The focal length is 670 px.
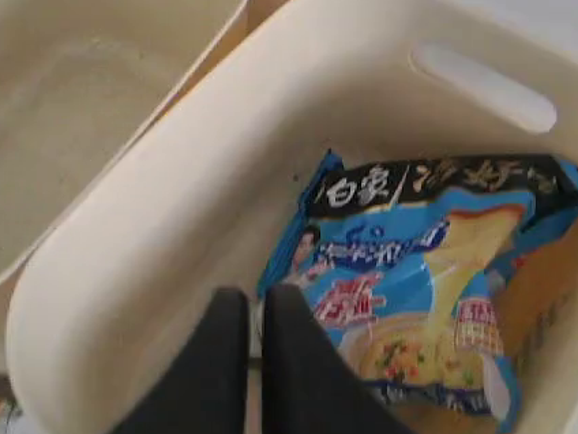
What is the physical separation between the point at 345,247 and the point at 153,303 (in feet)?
0.34

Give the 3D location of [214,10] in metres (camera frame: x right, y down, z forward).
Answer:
(-0.043, -0.121, 0.382)

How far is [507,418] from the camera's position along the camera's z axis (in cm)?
25.6

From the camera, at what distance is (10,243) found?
397mm

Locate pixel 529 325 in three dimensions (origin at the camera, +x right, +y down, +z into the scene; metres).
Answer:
(0.108, 0.048, 0.315)

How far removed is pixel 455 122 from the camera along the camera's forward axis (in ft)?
1.16

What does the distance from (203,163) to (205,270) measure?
100mm

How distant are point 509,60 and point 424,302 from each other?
0.383 feet

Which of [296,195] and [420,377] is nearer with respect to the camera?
[420,377]

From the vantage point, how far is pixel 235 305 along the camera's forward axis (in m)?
0.11

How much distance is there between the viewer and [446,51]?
0.33 metres

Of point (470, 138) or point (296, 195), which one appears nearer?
point (470, 138)

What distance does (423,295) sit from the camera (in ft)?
0.95

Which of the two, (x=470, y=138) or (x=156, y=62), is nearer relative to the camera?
(x=470, y=138)

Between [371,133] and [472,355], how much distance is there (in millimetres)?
164

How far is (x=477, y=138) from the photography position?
352 mm

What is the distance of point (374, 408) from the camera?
82 mm

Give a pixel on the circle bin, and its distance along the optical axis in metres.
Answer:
[104, 265], 0.275 metres

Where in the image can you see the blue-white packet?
[430,265]
